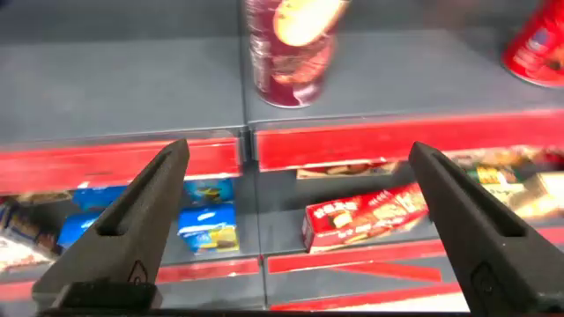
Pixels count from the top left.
**Looking at this photo, what's the depth of the maroon can at pixel <292, 48>?
A: 0.215 m
B: 0.325 m**
A: 0.215 m

**Looking at this photo, what's the depth of the point at <248, 92>?
A: 0.615 m
B: 0.061 m
C: 0.284 m
D: 0.132 m**
C: 0.284 m

**Looking at this photo, what's the depth of the point at <307, 186>?
A: 0.346 m
B: 0.178 m
C: 0.672 m**
C: 0.672 m

**Looking at this photo, what's the depth of the point at <68, 131>?
A: 0.265 m
B: 0.608 m
C: 0.402 m
D: 0.175 m**
A: 0.265 m

**Looking at this photo, what's the depth of the point at <322, 151>?
A: 0.059 m
B: 0.028 m
C: 0.262 m
D: 0.124 m**
C: 0.262 m

**Looking at this photo, what's the depth of the point at <431, 180>?
A: 0.255 m
B: 0.165 m
C: 0.069 m
D: 0.107 m**
D: 0.107 m

**distance camera the point at <284, 16>
A: 0.099 m
B: 0.194 m**
B: 0.194 m

